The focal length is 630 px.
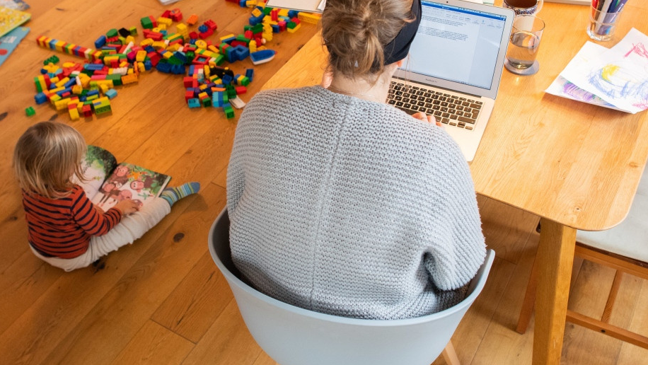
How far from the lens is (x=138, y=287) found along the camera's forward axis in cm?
207

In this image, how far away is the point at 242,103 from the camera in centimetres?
261

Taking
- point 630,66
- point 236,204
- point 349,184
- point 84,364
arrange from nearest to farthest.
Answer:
point 349,184, point 236,204, point 630,66, point 84,364

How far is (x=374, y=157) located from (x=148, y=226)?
1381 millimetres

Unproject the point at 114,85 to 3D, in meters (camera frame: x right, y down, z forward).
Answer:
(-0.90, -0.42, 2.76)

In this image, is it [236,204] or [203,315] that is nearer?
[236,204]

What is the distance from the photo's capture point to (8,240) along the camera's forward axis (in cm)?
223

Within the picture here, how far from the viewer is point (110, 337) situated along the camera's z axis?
1.95m

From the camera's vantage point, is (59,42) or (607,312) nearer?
(607,312)

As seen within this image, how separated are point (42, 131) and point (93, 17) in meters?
1.44

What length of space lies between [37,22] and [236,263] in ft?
7.76

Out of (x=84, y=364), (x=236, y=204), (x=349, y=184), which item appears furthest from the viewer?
(x=84, y=364)

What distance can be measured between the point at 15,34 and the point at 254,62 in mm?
1178

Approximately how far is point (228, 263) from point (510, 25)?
803 mm

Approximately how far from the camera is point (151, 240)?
7.24ft

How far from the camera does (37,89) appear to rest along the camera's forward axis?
2.75m

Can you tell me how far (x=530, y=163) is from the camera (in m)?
1.36

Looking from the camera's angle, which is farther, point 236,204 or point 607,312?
point 607,312

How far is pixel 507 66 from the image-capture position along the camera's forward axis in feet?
5.17

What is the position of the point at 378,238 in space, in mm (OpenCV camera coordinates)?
(93, 94, 1062)

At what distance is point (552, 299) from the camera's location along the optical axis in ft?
4.77

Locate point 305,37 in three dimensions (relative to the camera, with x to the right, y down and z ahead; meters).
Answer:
(-0.08, -0.67, 2.91)

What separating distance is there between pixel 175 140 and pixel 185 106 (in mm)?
201
